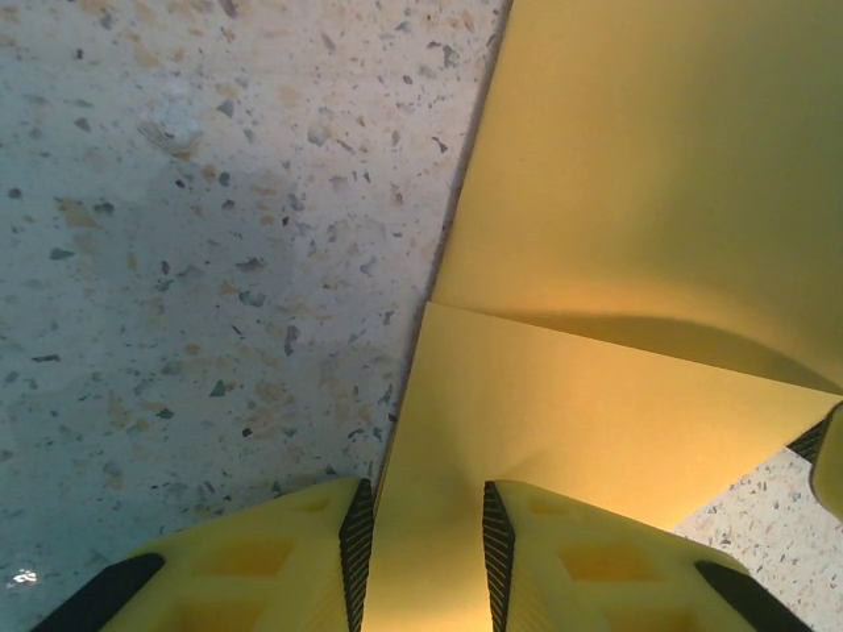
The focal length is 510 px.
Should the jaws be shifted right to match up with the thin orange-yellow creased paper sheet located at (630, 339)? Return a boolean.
true
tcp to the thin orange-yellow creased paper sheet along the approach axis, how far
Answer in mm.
27 millimetres
